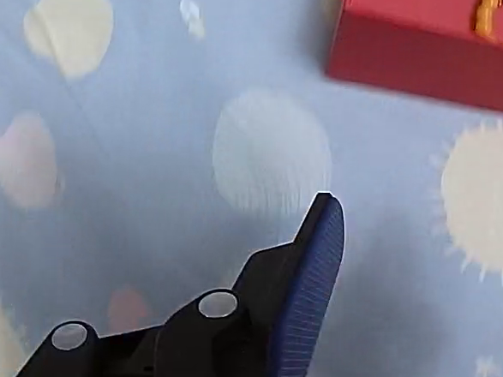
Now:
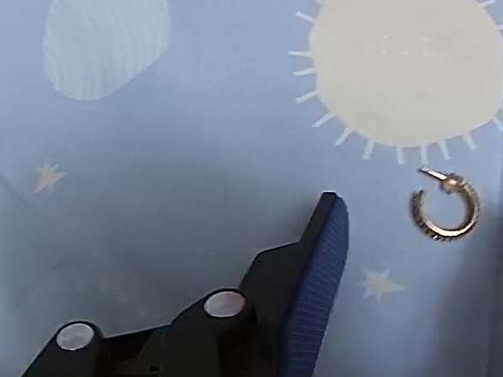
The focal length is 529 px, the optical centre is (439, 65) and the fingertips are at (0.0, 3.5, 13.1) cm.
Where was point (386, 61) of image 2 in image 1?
[496, 205]
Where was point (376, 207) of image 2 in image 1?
[485, 315]
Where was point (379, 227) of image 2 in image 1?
[486, 329]
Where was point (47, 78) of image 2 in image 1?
[220, 193]
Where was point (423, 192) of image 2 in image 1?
out of view
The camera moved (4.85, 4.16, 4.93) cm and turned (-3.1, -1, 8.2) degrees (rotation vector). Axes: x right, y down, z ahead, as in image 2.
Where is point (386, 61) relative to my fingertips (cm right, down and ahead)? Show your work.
Same point in image 1: (496, 205)
Lens distortion: small
Without the rotation = (496, 205) rotated by (3.1, 1, -8.2) degrees = (522, 165)
Disparity in x = 522 − 386 = 136 px
Pixels from centre = 522 − 439 = 83 px
Depth = (focal length × move right − pixels from centre × move ahead) ÷ disparity = (529 × 4.85 − 83 × 4.93) ÷ 136 = (2565.65 − 409.19) ÷ 136 = 2156.46 ÷ 136 = 15.9 cm
Right of the camera = (x − centre x) × depth ÷ focal length = (386 − 439) × 15.9 ÷ 529 = -1.6 cm
Down from the camera = (y − centre y) × depth ÷ focal length = (61 − 65) × 15.9 ÷ 529 = -0.1 cm
Offset = (right, down, depth) − fingertips = (-1.6, -0.1, 15.9) − (0.0, 3.5, 13.1) = (-1.6, -3.6, 2.8) cm
Between the fingers? no
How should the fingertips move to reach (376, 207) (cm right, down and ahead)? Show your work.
Same point in image 1: (485, 315)
Lens distortion: too large to triangulate
Depth by eye ≈ 13.2 cm
Right of the camera ≈ -1.6 cm
Down from the camera ≈ 3.7 cm
Offset = (right, down, depth) − fingertips = (-1.6, 3.7, 13.2) − (0.0, 3.5, 13.1) = (-1.6, 0.2, 0.1) cm
Between the fingers? yes
